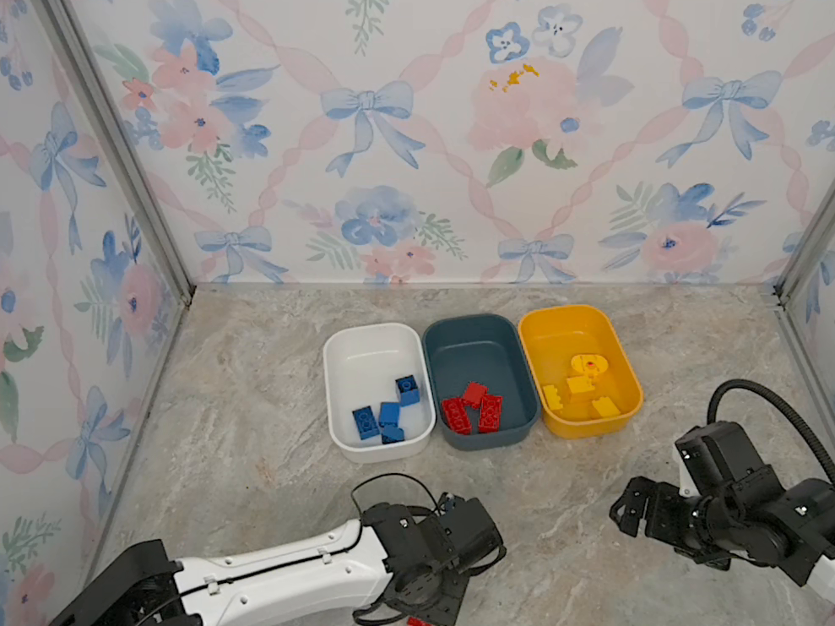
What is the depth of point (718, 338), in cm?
116.3
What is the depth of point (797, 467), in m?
0.991
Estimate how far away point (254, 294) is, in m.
1.220
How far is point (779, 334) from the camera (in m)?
1.174
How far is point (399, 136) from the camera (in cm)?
102.3
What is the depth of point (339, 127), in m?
1.012
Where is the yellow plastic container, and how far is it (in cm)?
(585, 381), 105.2 cm
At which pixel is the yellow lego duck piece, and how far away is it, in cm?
(586, 368), 107.0 cm
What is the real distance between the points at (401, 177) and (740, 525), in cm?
76.2
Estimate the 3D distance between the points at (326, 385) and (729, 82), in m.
0.777
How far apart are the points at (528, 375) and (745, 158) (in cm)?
51.6
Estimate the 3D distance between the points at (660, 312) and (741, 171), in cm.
28.2
